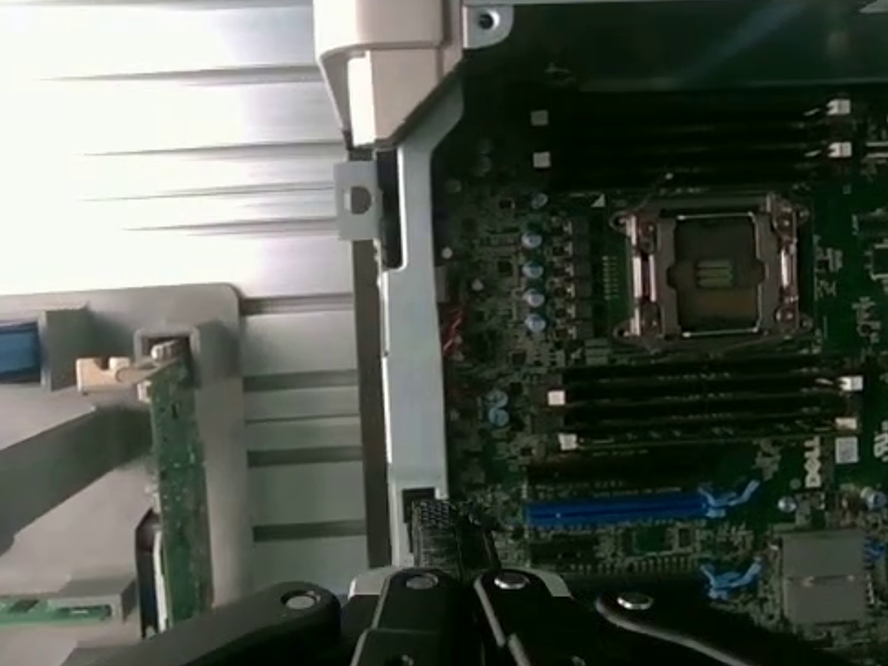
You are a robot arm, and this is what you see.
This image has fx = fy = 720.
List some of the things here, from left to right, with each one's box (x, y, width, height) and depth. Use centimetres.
- gray plastic block: [48, 576, 87, 44], 35.0 cm
- green circuit board: [148, 360, 64, 266], 31.2 cm
- blue plastic part: [525, 492, 182, 37], 36.1 cm
- silver CPU chip: [613, 194, 189, 146], 36.1 cm
- blue plastic part: [699, 560, 63, 40], 35.4 cm
- blue plastic part: [699, 479, 61, 39], 35.3 cm
- silver CPU chip: [780, 529, 88, 97], 36.3 cm

